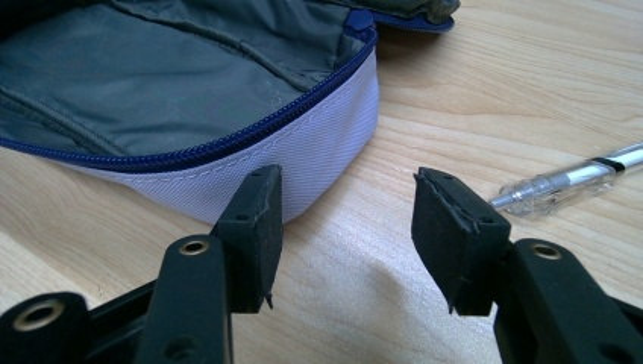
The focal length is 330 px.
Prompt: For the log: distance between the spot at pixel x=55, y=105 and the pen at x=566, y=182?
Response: 23.1 centimetres.

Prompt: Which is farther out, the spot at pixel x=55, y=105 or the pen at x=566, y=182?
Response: The spot at pixel x=55, y=105.

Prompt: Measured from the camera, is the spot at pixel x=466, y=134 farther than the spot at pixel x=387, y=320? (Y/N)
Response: Y.

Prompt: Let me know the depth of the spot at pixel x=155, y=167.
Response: 7.9 centimetres.

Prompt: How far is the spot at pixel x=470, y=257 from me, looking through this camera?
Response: 6.9 centimetres.

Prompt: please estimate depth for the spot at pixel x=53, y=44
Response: 18.6 centimetres.

